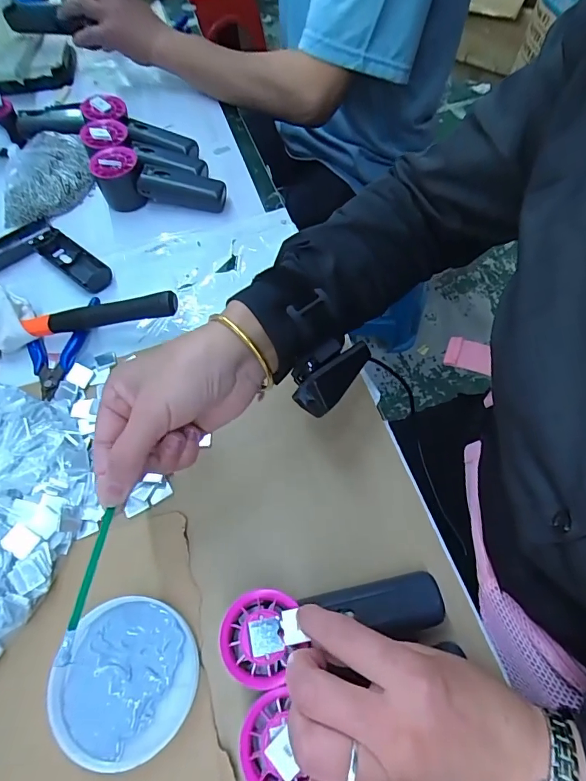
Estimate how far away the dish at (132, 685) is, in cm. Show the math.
Endpoints: (124, 596), (124, 771)
Physical size ≈ 12.6 cm
Size in the image = 771 - 596 = 175 px
Focal length ≈ 440 px
Distance from the camera = focal length × physical size / size in the image = 440 × 12.6 / 175 = 31.7 cm
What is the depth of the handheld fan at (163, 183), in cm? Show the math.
Endpoints: (94, 180), (223, 183)
Physical size ≈ 16.0 cm
Size in the image = √((223 - 94)² + (183 - 180)²) = 129 px
Distance from the camera = focal length × physical size / size in the image = 440 × 16.0 / 129 = 54.6 cm
